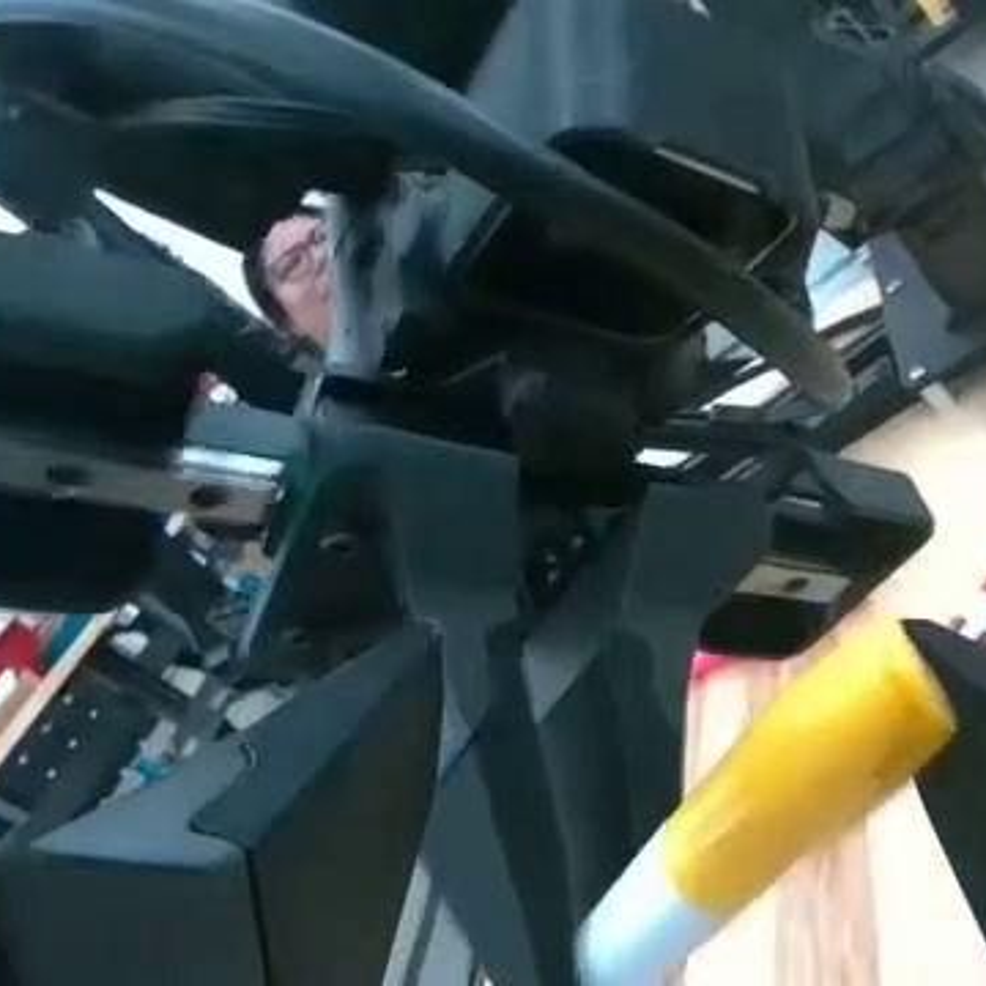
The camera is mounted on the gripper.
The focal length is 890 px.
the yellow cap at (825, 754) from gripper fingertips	0.029 m
